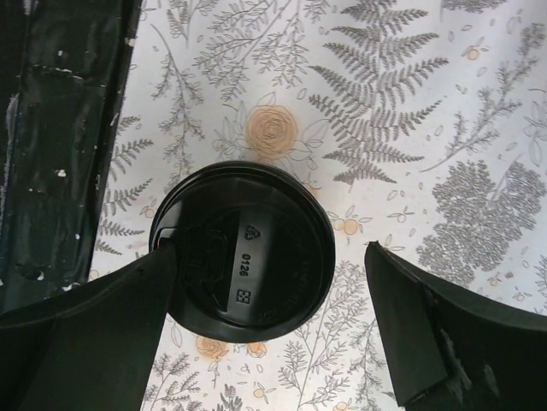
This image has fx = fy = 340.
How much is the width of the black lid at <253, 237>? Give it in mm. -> ~70 mm
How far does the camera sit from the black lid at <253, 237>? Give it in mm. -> ~147 mm
